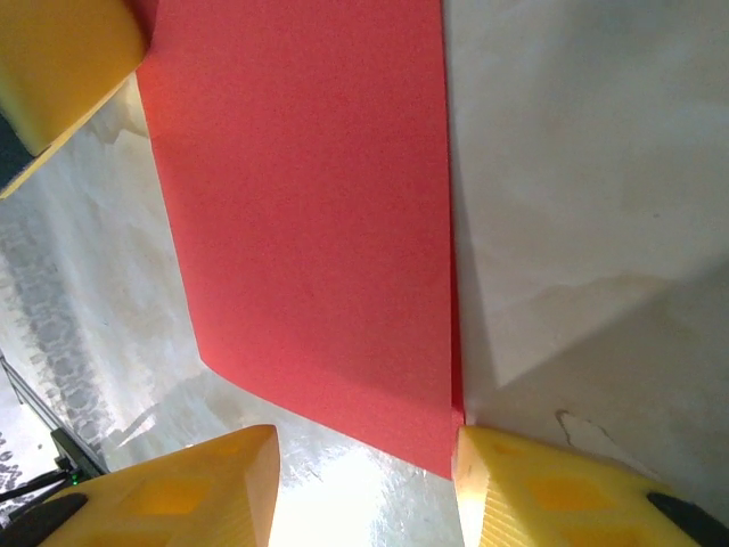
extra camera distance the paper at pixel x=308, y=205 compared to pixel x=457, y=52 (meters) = 0.032
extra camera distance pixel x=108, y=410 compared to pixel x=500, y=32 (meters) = 0.236
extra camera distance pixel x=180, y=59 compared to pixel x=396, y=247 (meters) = 0.022
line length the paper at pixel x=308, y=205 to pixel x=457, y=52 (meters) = 0.045
